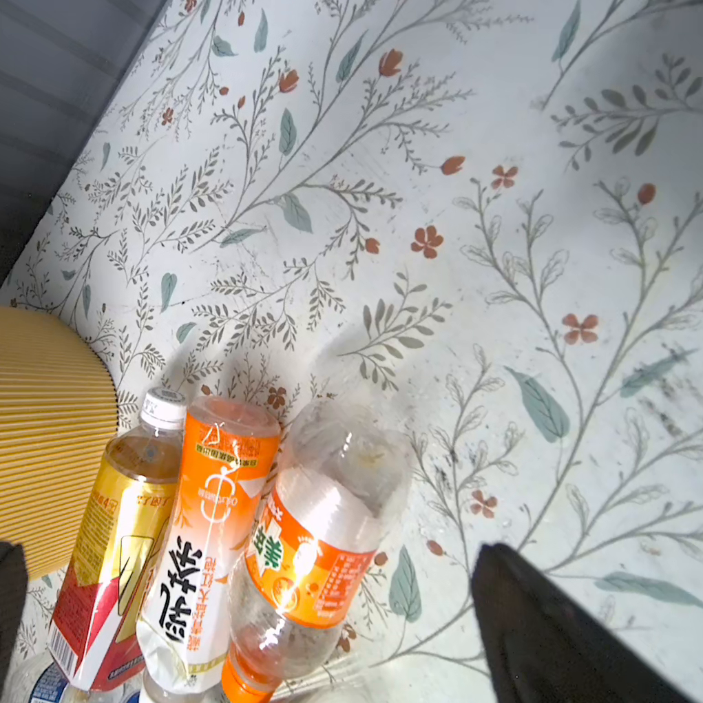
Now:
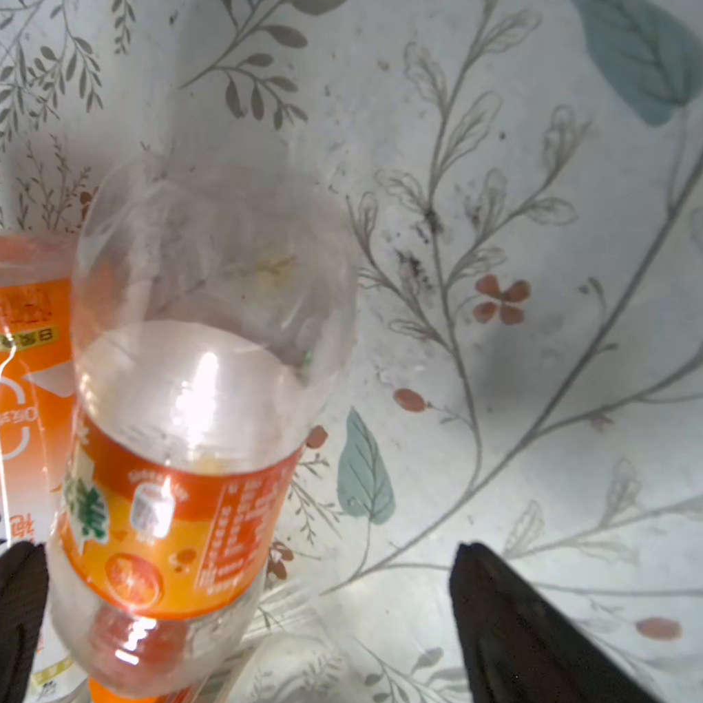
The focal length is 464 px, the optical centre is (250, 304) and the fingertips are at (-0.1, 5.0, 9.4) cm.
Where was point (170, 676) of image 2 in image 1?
[287, 662]
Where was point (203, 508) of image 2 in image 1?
[327, 563]
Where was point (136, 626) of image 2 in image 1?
[281, 621]
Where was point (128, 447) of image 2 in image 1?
[300, 523]
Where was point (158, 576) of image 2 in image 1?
[298, 594]
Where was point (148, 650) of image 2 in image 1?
[284, 637]
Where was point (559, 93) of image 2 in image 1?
[511, 416]
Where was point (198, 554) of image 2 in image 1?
[319, 588]
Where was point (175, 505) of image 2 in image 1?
[316, 557]
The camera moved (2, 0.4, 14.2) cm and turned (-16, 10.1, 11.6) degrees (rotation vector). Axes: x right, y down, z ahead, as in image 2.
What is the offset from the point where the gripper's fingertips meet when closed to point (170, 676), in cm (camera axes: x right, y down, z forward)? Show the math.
In image 1: (287, 662)
Lens distortion: small
Without the rotation = (287, 662) rotated by (16, -10.1, -11.6) degrees = (254, 482)
Disparity in y = 482 - 676 = -194 px
Pixels from centre = 482 - 304 = 178 px
Depth = (focal length · move down - pixels from centre · move ahead) / disparity = (464 · 0.4 - 178 · 14.2) / (-194) = (185.6 - 2527.6) / (-194) = -2342 / (-194) = 12.1 cm
Right of the camera ≈ -2.1 cm
Down from the camera ≈ 9.1 cm
From the fingertips = (right, down, depth) - fingertips = (-2.1, 9.1, 12.1) - (-0.1, 5.0, 9.4) = (-2.0, 4.1, 2.7) cm
Would closing now pinch that exact spot? no
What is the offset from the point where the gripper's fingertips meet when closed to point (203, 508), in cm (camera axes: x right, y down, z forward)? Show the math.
In image 1: (327, 563)
Lens distortion: small, but non-square pixels can throw off triangulation
Depth by eye ≈ 9.4 cm
Right of the camera ≈ -0.9 cm
Down from the camera ≈ 3.9 cm
From the fingertips = (right, down, depth) - fingertips = (-0.9, 3.9, 9.4) - (-0.1, 5.0, 9.4) = (-0.8, -1.1, 0.0) cm
Would closing now pinch that exact spot? maybe
